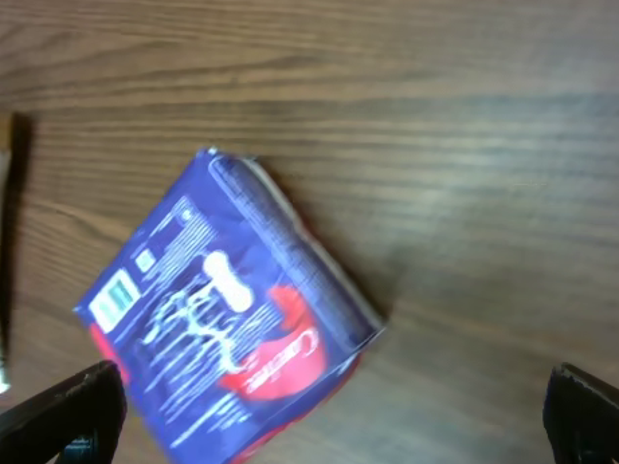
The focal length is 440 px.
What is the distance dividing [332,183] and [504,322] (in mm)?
112

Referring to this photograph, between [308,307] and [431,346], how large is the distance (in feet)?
0.256

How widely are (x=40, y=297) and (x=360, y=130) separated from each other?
262 millimetres

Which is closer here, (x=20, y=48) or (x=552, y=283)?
(x=552, y=283)

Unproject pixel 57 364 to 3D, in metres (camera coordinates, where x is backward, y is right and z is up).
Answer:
(-0.322, -0.181, -0.095)

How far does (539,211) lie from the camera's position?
0.651ft

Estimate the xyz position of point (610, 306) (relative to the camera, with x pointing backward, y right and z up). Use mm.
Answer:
(-189, 136, -34)

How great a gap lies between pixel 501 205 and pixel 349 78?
0.337ft

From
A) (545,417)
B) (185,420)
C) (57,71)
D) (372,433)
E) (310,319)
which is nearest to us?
(545,417)

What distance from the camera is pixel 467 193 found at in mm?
211

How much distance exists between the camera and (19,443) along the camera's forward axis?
0.068 metres

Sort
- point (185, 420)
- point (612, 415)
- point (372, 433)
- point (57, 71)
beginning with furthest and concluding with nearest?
point (57, 71) → point (372, 433) → point (185, 420) → point (612, 415)

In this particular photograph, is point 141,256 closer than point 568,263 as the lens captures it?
No

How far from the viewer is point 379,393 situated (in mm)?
231

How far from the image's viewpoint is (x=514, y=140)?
0.202 meters

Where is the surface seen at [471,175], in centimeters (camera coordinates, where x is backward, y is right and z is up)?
(-20.9, 8.0, 2.8)

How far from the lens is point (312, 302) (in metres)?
0.182

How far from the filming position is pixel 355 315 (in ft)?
0.607

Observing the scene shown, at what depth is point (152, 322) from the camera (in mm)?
216

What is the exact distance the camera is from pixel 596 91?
18.8 centimetres

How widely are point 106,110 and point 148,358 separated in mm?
173

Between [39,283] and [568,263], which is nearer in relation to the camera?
[568,263]

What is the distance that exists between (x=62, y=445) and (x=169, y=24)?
0.858 ft
